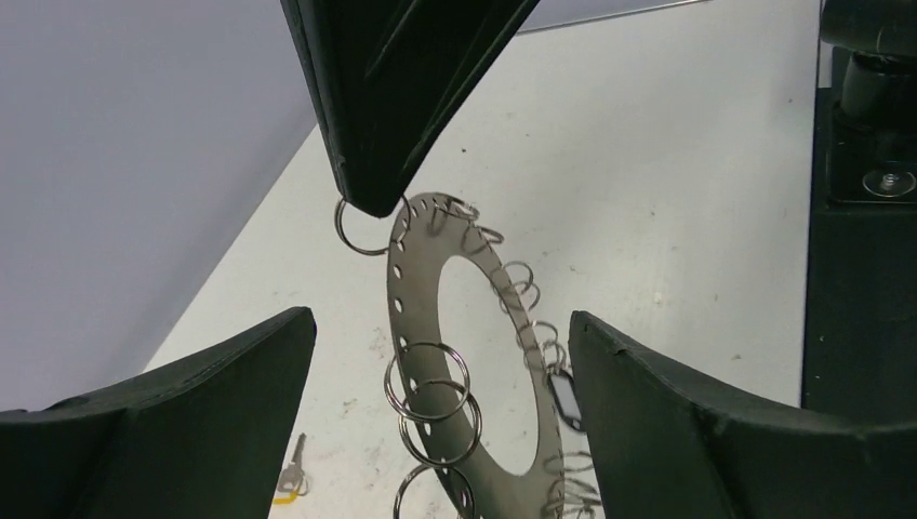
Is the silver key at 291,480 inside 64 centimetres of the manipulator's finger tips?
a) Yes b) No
a
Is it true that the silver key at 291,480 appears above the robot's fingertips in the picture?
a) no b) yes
a
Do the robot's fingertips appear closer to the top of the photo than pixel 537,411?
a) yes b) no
a
